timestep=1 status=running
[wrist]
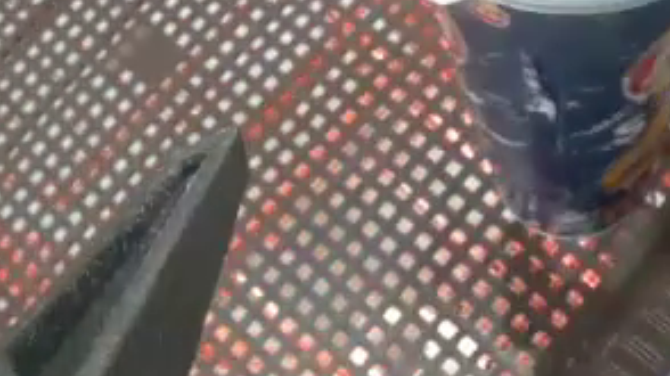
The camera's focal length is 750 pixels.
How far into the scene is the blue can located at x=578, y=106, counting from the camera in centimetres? 16.8 centimetres
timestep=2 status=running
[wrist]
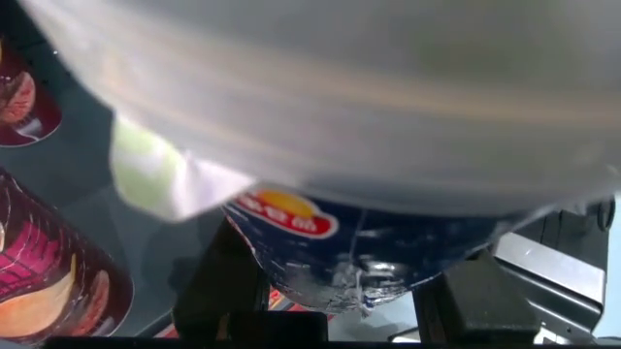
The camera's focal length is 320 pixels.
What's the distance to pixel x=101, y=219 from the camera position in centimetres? 25.6 centimetres
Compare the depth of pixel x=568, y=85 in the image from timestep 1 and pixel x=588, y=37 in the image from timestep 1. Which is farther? Pixel x=568, y=85 in the image from timestep 1
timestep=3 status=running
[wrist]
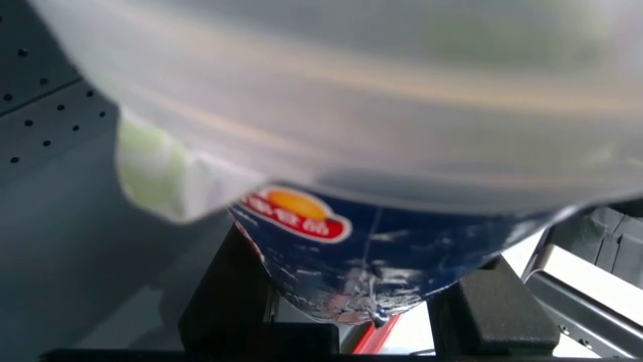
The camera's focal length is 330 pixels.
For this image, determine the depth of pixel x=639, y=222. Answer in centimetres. 40.4 centimetres
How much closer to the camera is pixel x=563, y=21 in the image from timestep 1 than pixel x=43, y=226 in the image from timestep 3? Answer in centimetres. 9.2 centimetres
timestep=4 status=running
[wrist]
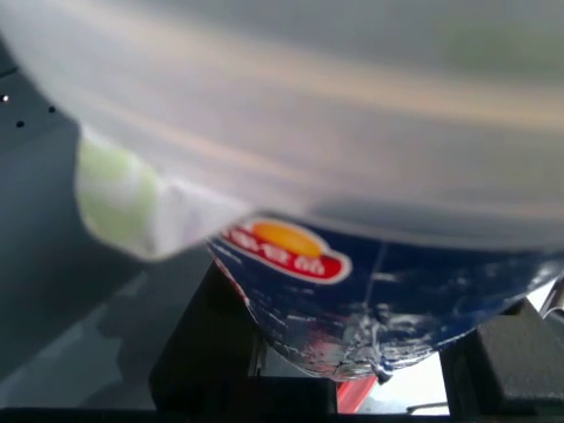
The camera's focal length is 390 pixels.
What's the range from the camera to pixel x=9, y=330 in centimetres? 21.8 centimetres
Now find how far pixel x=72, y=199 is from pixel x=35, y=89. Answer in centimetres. 6.9 centimetres
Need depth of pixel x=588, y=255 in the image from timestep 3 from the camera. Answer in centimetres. 38.0 centimetres
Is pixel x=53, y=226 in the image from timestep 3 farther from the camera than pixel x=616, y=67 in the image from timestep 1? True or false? True
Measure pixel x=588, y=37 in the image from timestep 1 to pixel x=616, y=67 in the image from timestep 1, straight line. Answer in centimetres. 1.7 centimetres
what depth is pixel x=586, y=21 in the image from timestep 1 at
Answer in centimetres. 13.1 centimetres
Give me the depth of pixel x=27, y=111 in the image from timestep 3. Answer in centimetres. 20.5 centimetres
